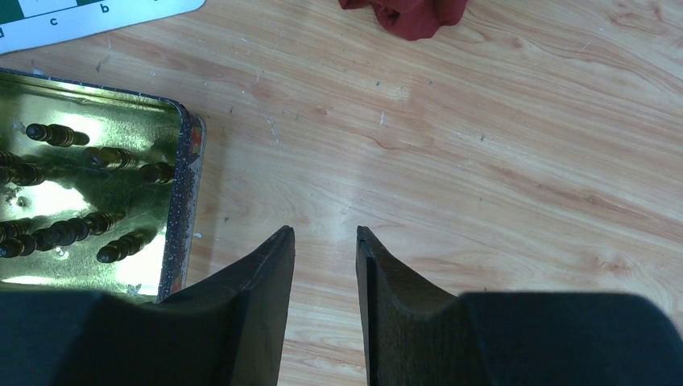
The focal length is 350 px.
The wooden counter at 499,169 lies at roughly 306 millimeters from the camera.
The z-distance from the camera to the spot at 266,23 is 273 millimeters.
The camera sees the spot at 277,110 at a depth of 279 millimeters.
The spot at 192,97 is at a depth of 270 millimeters.
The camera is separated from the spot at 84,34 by 256 millimeters.
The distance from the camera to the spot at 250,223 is 281 millimeters.
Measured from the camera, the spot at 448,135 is 298 millimeters away.
